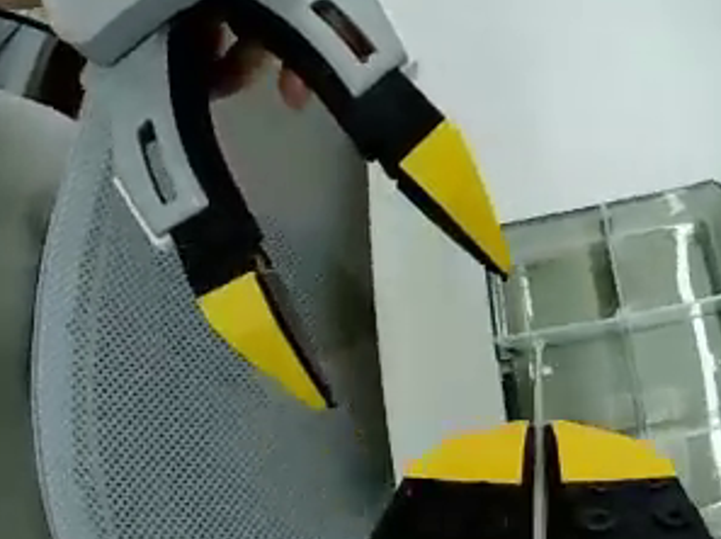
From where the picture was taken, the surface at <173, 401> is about 262mm away.
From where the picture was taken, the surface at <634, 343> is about 228mm away.
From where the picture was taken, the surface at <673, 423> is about 210mm away.
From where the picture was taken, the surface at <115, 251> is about 252mm away.
